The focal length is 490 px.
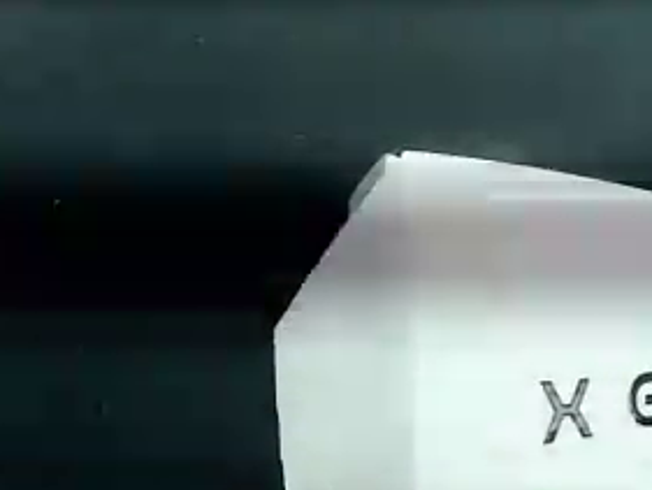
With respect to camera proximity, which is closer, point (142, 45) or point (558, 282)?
point (558, 282)

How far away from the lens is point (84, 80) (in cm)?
15.0

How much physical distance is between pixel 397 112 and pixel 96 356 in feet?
0.397

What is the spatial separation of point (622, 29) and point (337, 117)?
0.487 ft

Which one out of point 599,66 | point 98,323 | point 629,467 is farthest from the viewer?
point 599,66

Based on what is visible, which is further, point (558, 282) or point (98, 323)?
point (98, 323)

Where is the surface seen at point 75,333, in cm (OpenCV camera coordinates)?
(-7.7, 2.2, 13.3)

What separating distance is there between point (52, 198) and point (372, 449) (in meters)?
0.123

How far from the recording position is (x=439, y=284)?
0.102 metres

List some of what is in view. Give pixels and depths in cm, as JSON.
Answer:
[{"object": "box", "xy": [567, 375], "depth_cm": 10.1}]

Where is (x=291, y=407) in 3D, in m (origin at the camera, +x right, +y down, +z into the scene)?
(-0.011, 0.044, 0.129)

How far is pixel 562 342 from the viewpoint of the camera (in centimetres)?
10.3

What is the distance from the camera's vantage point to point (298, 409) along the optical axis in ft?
0.417

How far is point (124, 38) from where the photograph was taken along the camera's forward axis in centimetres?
15.5

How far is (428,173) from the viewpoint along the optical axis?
0.108 metres

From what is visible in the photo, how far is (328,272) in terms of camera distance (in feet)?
0.401

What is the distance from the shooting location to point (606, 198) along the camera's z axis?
0.114 m

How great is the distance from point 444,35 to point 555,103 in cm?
5.0
